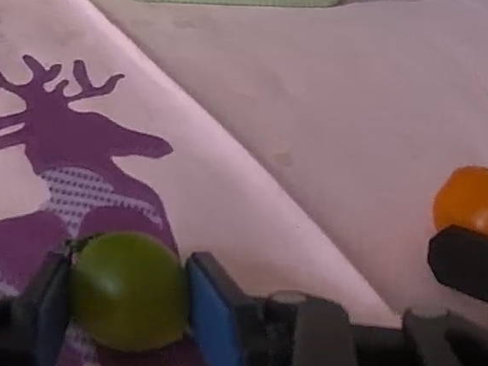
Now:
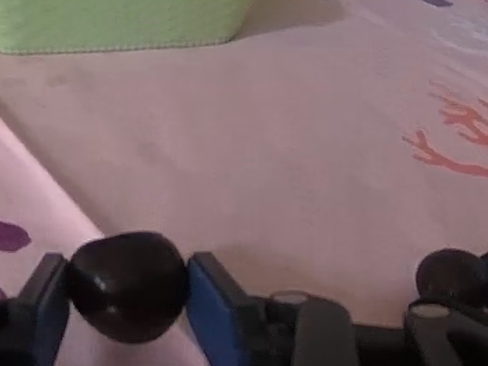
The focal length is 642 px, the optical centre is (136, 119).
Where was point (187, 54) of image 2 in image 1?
[299, 12]
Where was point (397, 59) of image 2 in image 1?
[484, 35]
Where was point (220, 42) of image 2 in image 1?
[328, 5]
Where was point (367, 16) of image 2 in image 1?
out of view
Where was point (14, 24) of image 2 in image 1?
out of view
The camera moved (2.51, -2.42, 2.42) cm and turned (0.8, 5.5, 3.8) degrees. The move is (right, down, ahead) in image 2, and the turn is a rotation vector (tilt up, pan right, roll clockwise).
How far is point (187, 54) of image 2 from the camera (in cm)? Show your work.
In image 1: (299, 12)
Lens distortion: too large to triangulate
Estimated depth ≈ 30.5 cm
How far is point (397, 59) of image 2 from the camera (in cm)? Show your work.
In image 1: (484, 35)
Lens distortion: too large to triangulate
Estimated depth ≈ 32.5 cm
